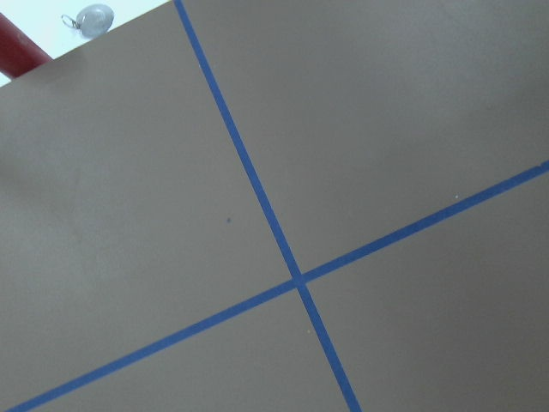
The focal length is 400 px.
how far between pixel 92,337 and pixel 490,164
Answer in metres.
0.466
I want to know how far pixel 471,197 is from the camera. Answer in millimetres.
411
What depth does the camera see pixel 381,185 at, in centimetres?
42.8
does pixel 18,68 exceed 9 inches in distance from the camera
yes
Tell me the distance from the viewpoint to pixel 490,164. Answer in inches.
16.4
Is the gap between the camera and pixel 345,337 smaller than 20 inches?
yes
